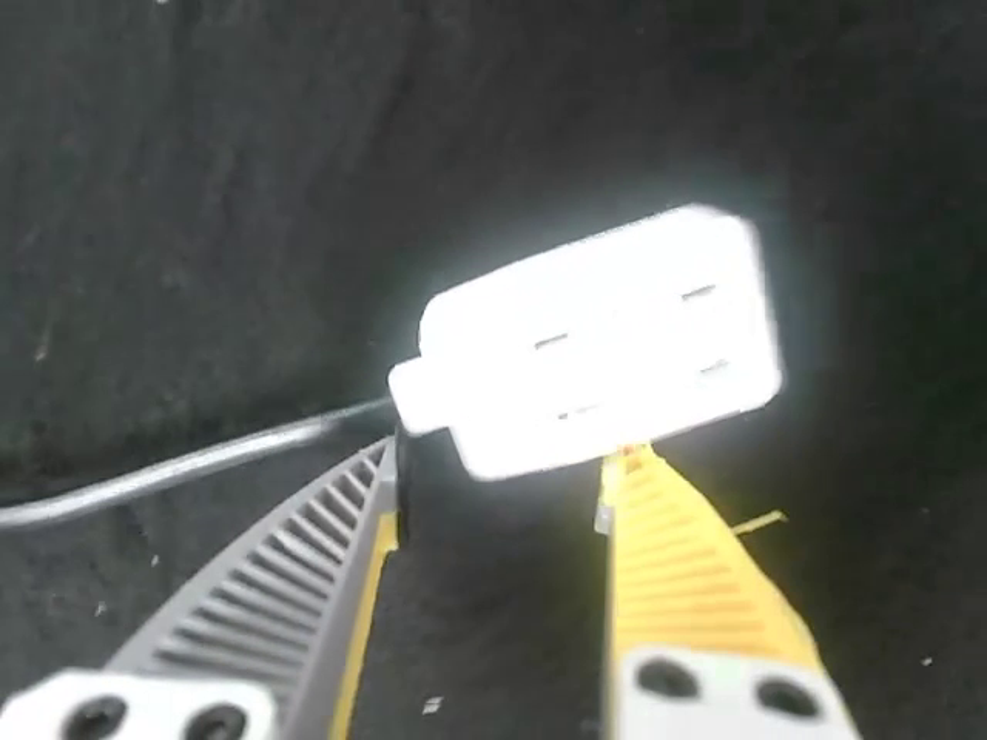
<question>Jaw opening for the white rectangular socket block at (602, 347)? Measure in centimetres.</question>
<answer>3.2 cm</answer>
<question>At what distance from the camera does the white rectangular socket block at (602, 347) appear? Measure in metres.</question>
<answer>0.102 m</answer>
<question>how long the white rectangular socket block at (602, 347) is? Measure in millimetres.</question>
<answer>58 mm</answer>
